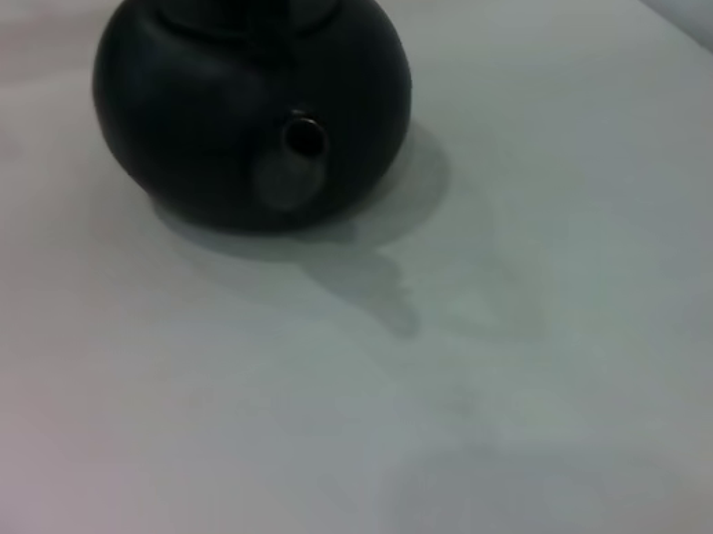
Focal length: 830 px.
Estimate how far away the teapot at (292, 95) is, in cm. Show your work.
Physical size ≈ 12.4 cm
Opposite edges: (93, 95), (410, 95)
Apparent size = 410 - 93 = 317 px
Distance = focal length × physical size / apparent size = 830 × 12.4 / 317 = 32.5 cm
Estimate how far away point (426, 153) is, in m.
0.407
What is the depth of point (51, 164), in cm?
38.8
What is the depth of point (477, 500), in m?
0.274
